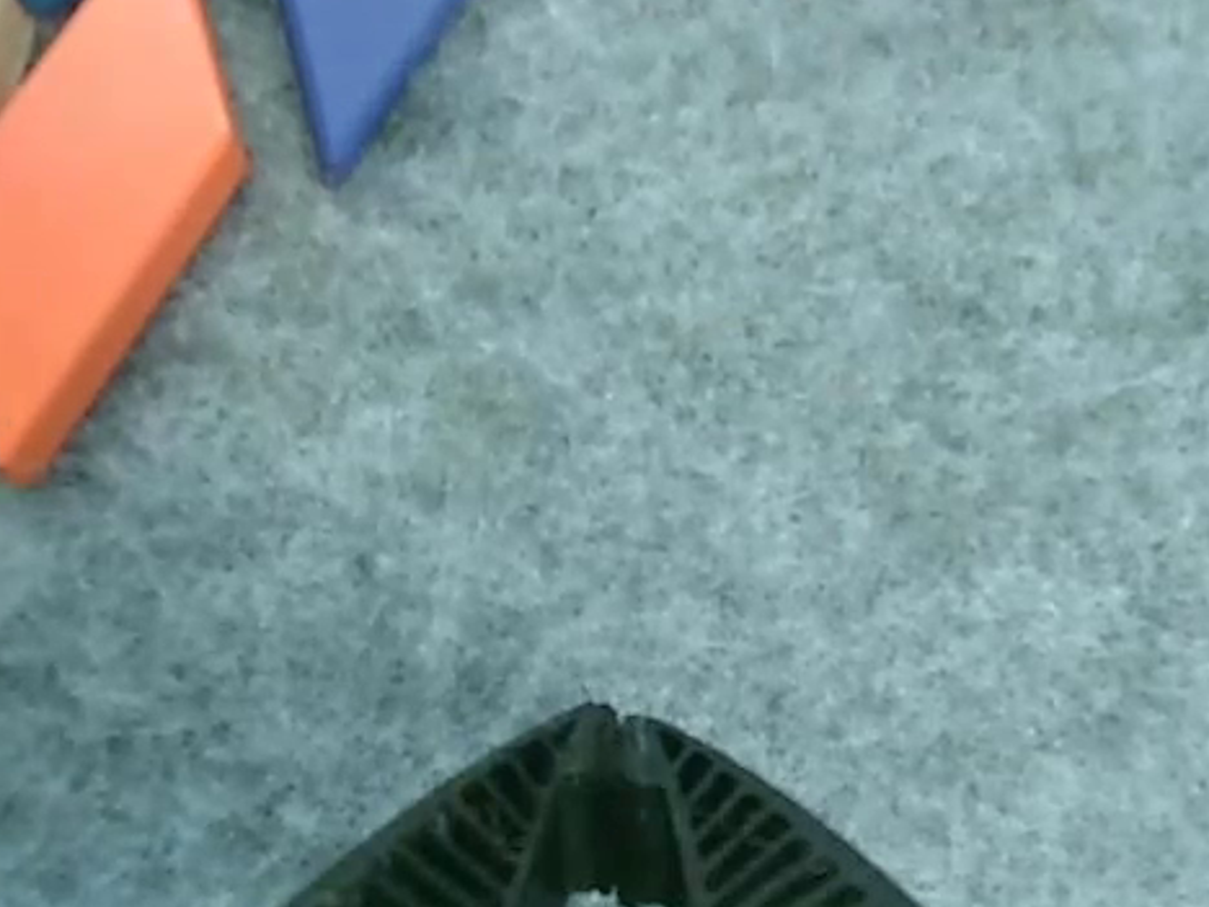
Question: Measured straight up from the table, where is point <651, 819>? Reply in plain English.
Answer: Relative to the table, the height of point <651, 819> is 2.6 centimeters.

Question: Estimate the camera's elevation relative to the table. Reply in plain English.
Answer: The lens's height over the table is 14.0 centimeters.

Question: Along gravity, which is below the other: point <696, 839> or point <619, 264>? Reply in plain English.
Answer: The one that's lower is point <619, 264>.

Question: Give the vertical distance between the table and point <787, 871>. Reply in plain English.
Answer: Relative to the table, the height of point <787, 871> is 3.8 centimeters.

